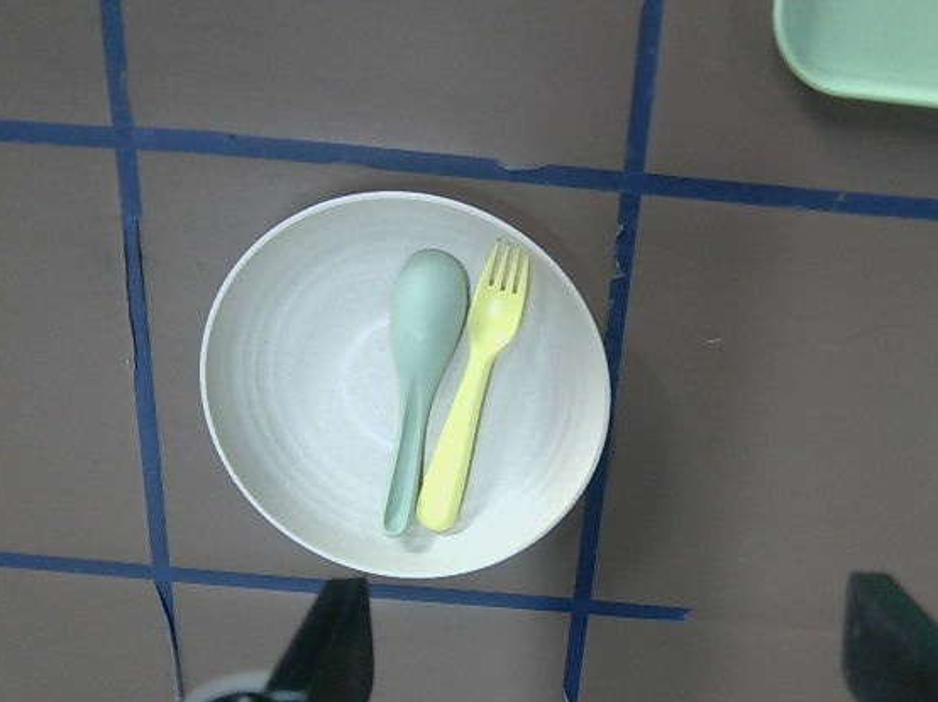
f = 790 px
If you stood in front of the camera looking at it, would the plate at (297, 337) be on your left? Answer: No
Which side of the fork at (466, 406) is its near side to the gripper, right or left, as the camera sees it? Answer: Right
